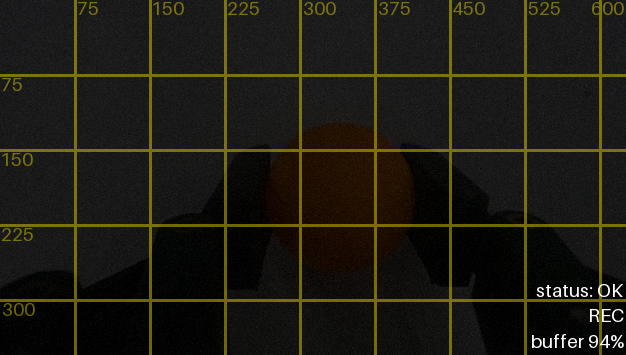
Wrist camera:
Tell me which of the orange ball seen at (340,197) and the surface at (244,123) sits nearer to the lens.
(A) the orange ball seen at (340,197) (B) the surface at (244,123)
(A) the orange ball seen at (340,197)
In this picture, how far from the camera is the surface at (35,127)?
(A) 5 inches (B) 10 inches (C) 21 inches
(A) 5 inches
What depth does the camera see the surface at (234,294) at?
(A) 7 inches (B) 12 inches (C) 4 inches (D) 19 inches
(C) 4 inches
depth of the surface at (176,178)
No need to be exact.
4 inches
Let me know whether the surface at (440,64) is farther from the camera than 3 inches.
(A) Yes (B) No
(A) Yes
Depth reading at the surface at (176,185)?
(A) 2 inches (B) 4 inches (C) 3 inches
(B) 4 inches
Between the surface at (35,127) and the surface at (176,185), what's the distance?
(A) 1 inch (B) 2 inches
(B) 2 inches
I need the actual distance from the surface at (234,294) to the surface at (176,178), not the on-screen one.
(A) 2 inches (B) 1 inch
(A) 2 inches
